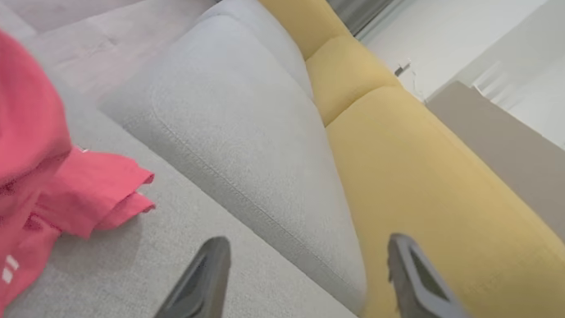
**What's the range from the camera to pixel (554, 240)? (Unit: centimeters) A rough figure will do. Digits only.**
71

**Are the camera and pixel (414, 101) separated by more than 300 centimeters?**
No.

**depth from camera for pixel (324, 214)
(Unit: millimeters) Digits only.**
760

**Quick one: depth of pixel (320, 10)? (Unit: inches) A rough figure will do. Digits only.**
109

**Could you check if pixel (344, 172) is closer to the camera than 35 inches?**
No.

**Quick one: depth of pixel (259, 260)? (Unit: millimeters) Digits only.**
424

